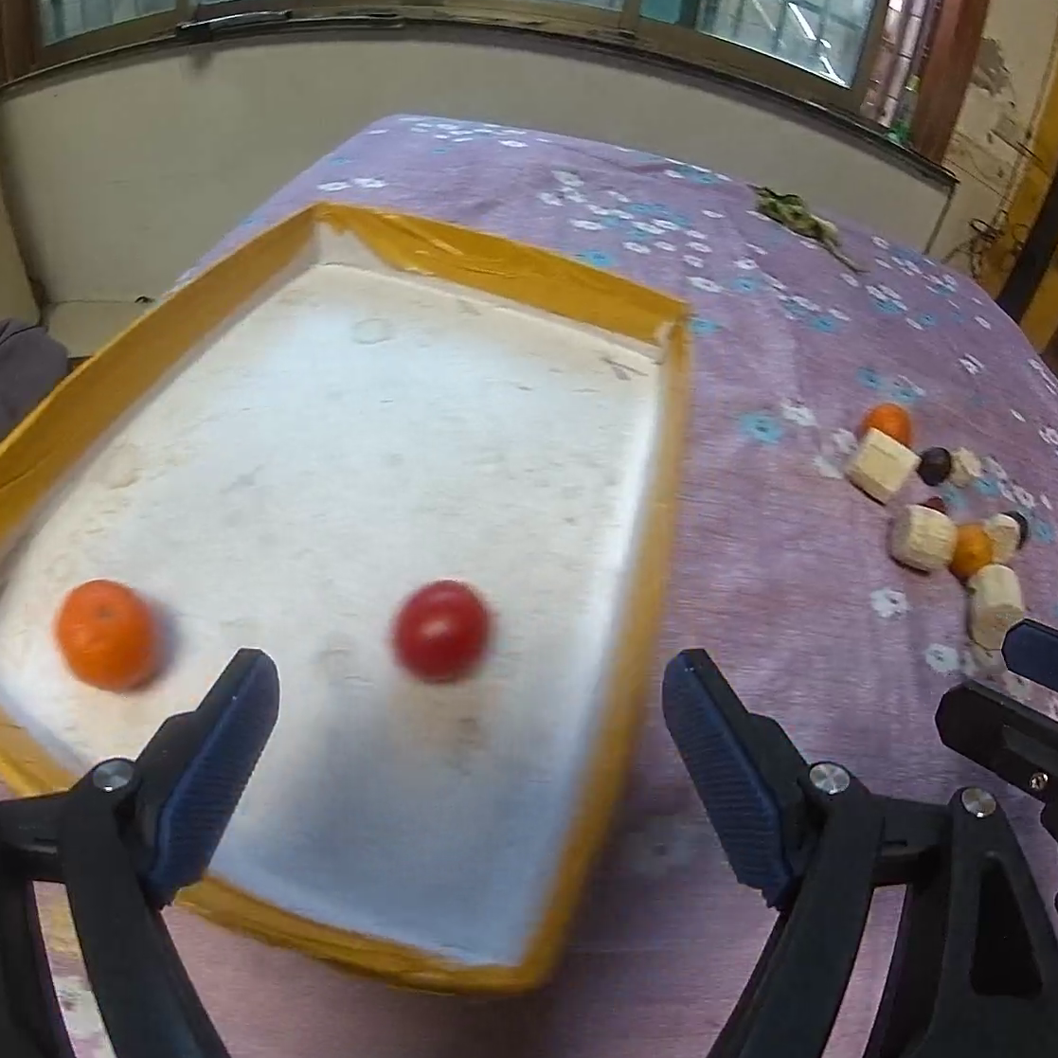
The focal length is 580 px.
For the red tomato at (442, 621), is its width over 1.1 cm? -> Yep
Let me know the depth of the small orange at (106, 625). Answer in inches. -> Around 5.8 in.
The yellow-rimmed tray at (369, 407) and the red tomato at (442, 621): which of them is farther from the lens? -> The yellow-rimmed tray is the farther one.
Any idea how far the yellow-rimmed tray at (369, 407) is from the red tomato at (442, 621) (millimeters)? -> roughly 124 mm
